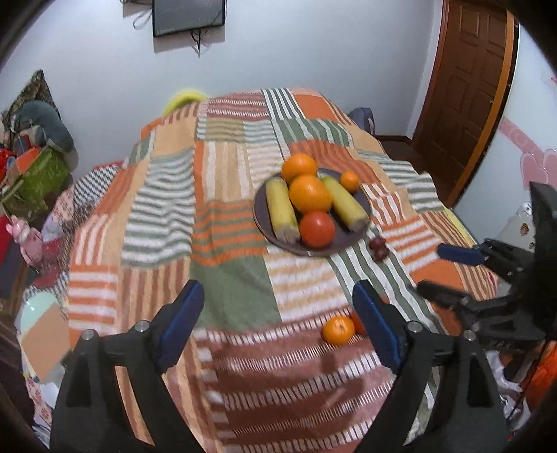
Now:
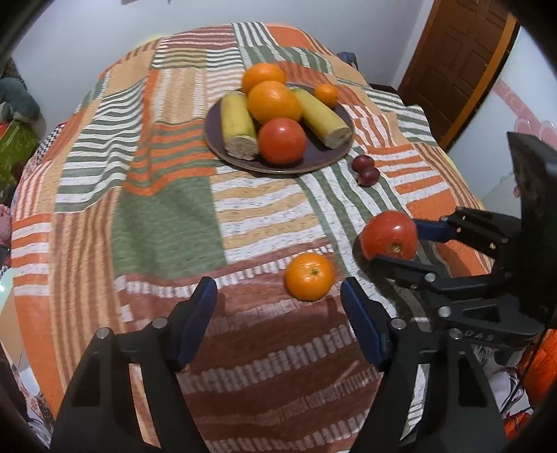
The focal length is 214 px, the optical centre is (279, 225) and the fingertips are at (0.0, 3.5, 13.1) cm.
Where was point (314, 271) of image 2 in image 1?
[341, 326]
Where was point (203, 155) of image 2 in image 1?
[255, 236]
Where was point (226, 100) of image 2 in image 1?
[271, 188]
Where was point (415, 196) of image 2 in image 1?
[418, 264]
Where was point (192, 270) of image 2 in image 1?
[255, 325]
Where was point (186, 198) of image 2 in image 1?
[247, 273]
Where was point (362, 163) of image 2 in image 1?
[376, 244]
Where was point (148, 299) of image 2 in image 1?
[225, 345]
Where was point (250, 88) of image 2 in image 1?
[290, 180]
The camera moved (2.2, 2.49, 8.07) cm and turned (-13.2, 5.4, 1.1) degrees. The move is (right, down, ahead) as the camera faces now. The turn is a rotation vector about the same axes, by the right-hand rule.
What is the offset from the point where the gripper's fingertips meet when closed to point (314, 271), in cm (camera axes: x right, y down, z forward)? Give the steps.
Match in image 1: (341, 326)
Lens distortion: too large to triangulate
Depth by eye ≈ 14.1 cm
Right of the camera = (x − centre x) × depth / focal length = (314 − 279) × 14.1 / 214 = 2.3 cm
Down from the camera = (y − centre y) × depth / focal length = (271 − 225) × 14.1 / 214 = 3.0 cm
From the fingertips = (right, down, depth) − fingertips = (2.3, 3.0, 14.1) − (0.0, 3.5, 13.1) = (2.3, -0.5, 1.0) cm
Would the fingertips close on that exact spot? maybe
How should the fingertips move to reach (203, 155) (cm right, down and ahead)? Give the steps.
Match in image 1: (255, 236)
Lens distortion: too large to triangulate
Depth by eye ≈ 21.8 cm
Right of the camera ≈ -8.4 cm
Down from the camera ≈ -7.8 cm
From the fingertips = (right, down, depth) − fingertips = (-8.4, -7.8, 21.8) − (0.0, 3.5, 13.1) = (-8.4, -11.3, 8.7) cm
Would the fingertips close on that exact spot? no
